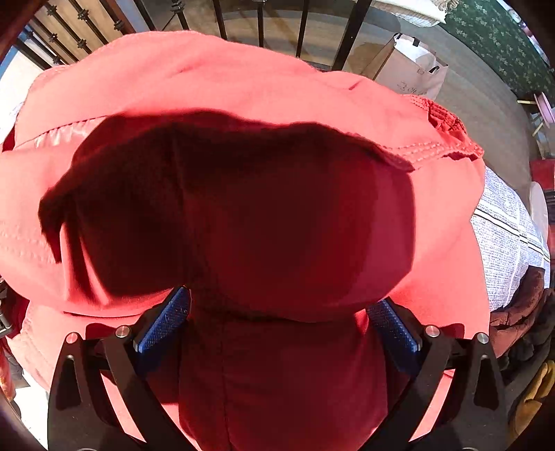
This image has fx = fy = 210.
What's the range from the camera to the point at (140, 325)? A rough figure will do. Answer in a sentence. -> Measured from the camera, the point at (140, 325) is 7 centimetres away.
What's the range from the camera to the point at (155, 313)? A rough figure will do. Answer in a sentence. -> Measured from the camera, the point at (155, 313) is 8 centimetres away.
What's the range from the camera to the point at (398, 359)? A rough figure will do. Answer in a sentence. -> Measured from the camera, the point at (398, 359) is 6 centimetres away.
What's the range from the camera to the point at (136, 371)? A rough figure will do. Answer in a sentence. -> Measured from the camera, the point at (136, 371) is 4 centimetres away.
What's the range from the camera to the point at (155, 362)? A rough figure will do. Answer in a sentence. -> Measured from the camera, the point at (155, 362) is 6 centimetres away.
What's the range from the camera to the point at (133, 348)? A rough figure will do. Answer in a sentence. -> Measured from the camera, the point at (133, 348) is 5 centimetres away.
